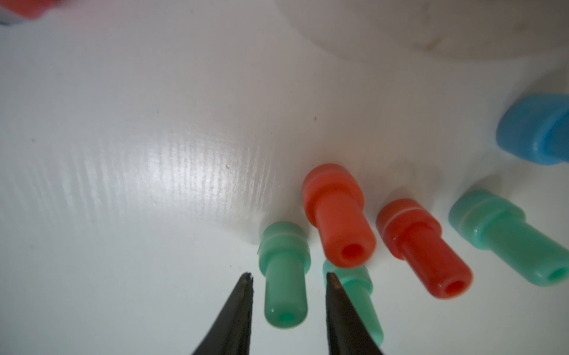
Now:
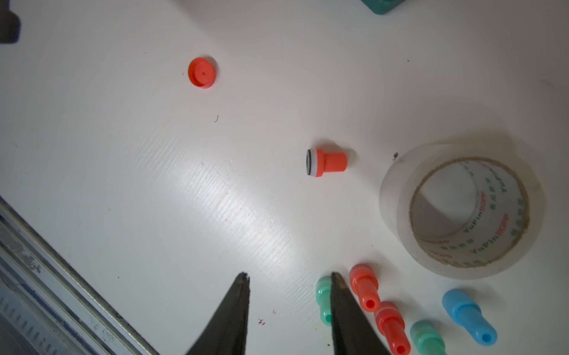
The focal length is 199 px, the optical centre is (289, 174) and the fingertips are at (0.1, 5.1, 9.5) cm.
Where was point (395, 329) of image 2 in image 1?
[423, 245]
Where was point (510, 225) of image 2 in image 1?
out of view
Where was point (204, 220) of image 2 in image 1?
out of view
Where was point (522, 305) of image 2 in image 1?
out of view
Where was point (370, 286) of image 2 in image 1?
[347, 206]
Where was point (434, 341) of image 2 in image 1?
[504, 218]
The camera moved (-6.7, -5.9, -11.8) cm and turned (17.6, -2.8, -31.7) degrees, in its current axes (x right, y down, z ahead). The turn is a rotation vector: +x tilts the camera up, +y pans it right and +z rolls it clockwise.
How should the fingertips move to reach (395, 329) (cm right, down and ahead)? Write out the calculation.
Match in image 1: (423, 245)
Lens distortion: small, but non-square pixels can throw off triangulation
Depth by eye ~ 18.5 cm
Right of the camera ~ 9.9 cm
Down from the camera ~ 13.5 cm
From the fingertips = (right, down, depth) - fingertips = (9.9, 13.5, 18.5) - (0.1, 5.1, 9.5) = (9.8, 8.4, 9.0) cm
Between the fingers? no
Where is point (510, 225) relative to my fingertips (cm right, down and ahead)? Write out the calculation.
Match in image 1: out of view, so can't triangulate
Depth by eye ~ 15.5 cm
Right of the camera ~ 17.3 cm
Down from the camera ~ 3.8 cm
From the fingertips = (right, down, depth) - fingertips = (17.3, 3.8, 15.5) - (0.1, 5.1, 9.5) = (17.2, -1.3, 6.0) cm
Between the fingers? no
